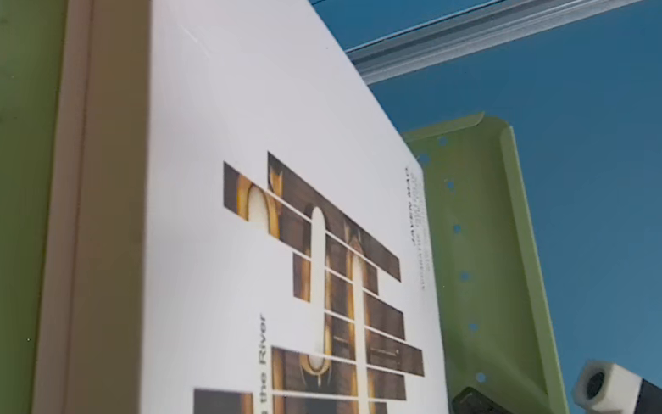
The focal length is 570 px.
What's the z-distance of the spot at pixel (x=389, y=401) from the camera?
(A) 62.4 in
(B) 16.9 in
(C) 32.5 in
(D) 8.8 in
(D)
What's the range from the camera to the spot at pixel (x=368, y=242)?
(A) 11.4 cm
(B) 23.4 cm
(B)
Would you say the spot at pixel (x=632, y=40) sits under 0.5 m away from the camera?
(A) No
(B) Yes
(A)
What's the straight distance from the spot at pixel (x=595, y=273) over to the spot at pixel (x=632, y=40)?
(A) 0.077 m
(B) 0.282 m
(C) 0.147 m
(B)
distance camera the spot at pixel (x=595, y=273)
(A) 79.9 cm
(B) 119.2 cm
(A)
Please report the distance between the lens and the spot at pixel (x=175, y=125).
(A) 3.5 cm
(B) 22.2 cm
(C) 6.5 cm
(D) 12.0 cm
(D)
